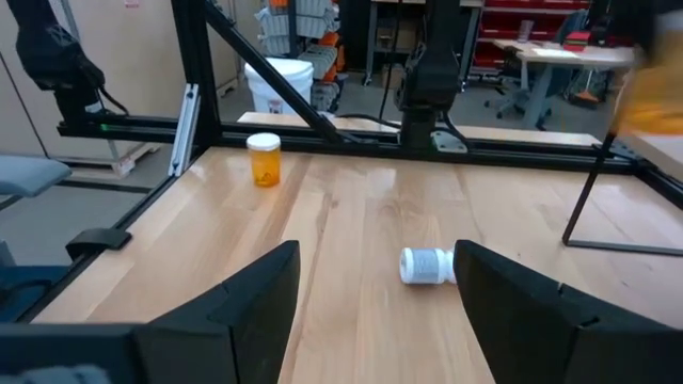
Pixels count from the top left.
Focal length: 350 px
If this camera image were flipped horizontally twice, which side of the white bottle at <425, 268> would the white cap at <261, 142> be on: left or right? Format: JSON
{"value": "left"}
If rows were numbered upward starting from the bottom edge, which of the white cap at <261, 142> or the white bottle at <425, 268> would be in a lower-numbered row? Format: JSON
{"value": "the white bottle"}
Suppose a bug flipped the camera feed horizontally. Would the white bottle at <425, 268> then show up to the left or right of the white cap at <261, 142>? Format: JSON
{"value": "left"}
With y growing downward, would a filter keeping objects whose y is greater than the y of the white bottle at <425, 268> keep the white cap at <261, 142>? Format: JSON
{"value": "no"}
